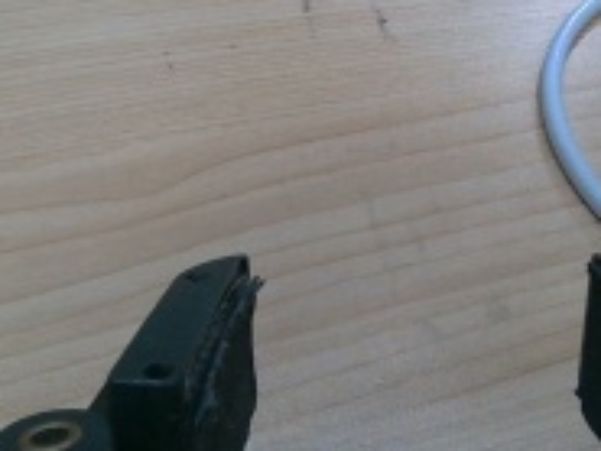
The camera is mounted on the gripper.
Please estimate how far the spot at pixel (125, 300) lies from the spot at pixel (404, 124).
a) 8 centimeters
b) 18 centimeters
a
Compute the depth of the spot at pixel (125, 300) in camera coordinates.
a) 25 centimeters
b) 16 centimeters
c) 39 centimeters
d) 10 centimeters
b
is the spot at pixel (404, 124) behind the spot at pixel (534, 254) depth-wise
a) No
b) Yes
b
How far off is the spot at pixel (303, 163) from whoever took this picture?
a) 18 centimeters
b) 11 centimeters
a
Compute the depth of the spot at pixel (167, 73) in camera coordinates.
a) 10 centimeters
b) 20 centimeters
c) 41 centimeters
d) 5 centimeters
b
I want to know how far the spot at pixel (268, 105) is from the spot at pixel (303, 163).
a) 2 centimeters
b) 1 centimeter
a
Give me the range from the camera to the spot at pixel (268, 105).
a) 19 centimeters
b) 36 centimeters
a
